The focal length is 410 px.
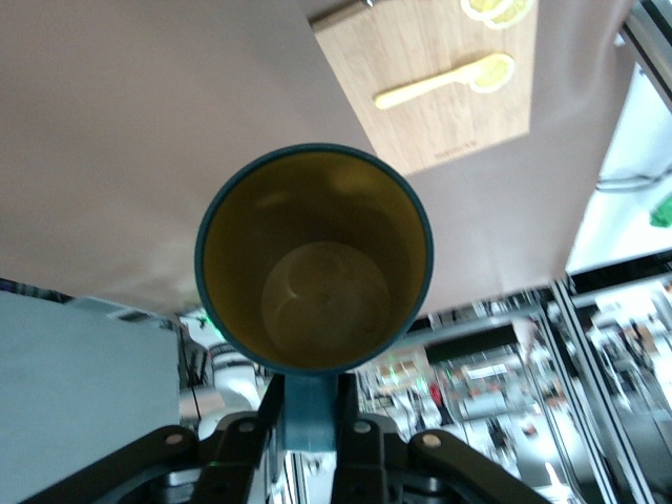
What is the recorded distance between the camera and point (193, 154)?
59.8 centimetres

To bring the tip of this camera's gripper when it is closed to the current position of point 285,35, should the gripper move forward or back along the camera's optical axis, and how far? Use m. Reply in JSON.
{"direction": "forward", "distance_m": 0.286}

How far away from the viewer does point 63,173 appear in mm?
586

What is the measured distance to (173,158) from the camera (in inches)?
23.54

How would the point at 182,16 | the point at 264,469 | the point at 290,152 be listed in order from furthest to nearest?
1. the point at 182,16
2. the point at 290,152
3. the point at 264,469

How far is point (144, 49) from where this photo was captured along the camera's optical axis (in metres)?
0.44

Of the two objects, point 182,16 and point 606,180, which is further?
point 606,180

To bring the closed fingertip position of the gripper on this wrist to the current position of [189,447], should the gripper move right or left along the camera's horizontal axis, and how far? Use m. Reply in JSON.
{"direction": "left", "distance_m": 0.030}

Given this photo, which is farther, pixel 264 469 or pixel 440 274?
pixel 440 274

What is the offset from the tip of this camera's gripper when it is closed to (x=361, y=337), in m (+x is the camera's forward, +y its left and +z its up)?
(0.014, -0.020, 0.027)

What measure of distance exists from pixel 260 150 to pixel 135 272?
48.8 centimetres

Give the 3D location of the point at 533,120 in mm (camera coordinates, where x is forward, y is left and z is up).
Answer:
(655, -315, 221)

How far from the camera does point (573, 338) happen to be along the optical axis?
4.903 feet

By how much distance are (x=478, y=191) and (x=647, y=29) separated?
38.9 cm

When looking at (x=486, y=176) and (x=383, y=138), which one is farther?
(x=486, y=176)

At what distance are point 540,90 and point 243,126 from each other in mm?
436

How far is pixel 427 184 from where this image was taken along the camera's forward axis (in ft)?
2.55

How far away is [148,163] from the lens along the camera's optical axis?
1.963 ft

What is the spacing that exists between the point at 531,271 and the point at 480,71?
3.425 ft

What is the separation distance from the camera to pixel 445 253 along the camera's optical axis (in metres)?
1.11

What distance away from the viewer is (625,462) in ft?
4.28

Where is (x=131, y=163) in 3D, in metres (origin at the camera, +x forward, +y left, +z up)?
(0.592, 0.304, 0.136)

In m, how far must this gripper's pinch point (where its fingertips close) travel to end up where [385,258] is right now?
0.07

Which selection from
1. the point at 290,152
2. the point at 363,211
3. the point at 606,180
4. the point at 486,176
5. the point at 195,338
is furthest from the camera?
the point at 195,338

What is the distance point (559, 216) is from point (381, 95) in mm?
706

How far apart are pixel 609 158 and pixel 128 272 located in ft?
3.42

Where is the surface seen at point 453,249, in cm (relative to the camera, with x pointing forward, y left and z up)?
(109.8, -30.7, 1.9)
